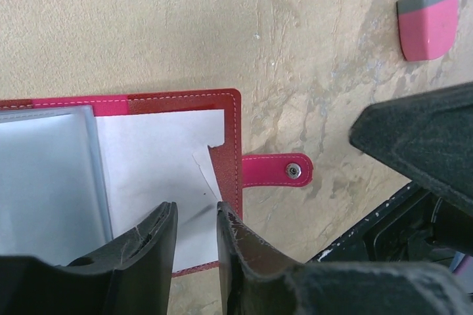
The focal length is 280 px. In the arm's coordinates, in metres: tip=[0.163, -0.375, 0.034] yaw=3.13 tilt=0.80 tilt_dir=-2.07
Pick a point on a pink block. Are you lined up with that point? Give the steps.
Pink block: pixel (427, 29)
Going straight down, the gripper lands at: (187, 201)
Offset right in the picture ≈ 0.190 m
Offset up in the picture ≈ 0.113 m
Picture right, in the arm's axes = (cos(yaw), sin(yaw)) = (cos(3.13), sin(3.13)) = (-1.000, 0.012)
Picture up, in the arm's axes = (-sin(yaw), cos(yaw)) = (-0.012, -1.000)
Move = offset right * picture right + offset up * picture up = 0.190 * (-1.000, 0.012) + 0.113 * (-0.012, -1.000) = (-0.191, -0.111) m
Goal = tip + move = (0.163, -0.375) + (-0.191, -0.111) = (-0.028, -0.486) m
Distance to move = sqrt((-0.191)^2 + (-0.111)^2) = 0.221 m
Lined up (within 0.02 m)? 0.221 >= 0.02, so no
